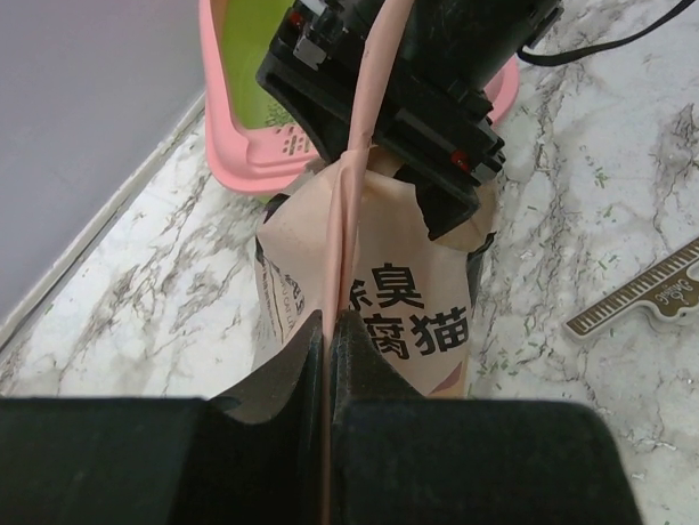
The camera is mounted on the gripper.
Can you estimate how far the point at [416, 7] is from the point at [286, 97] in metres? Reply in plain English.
approx 0.053 metres
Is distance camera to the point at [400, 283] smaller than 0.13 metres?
No
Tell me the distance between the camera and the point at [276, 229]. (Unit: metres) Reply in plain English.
0.175 metres, roughly.
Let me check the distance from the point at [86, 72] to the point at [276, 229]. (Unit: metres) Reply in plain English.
Straight line: 0.437 metres.
